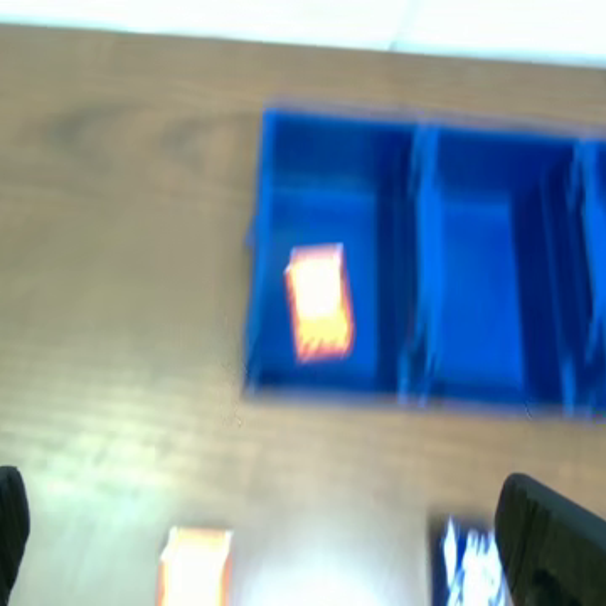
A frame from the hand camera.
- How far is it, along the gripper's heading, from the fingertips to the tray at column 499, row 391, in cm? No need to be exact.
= 23
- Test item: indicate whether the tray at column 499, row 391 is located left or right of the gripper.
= right
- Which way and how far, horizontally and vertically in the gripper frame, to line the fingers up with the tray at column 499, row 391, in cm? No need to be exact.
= right by 15; down by 13
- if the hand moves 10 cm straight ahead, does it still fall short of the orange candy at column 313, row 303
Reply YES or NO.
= YES
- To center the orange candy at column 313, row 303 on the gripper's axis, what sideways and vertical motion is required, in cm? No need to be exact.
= right by 2; down by 7
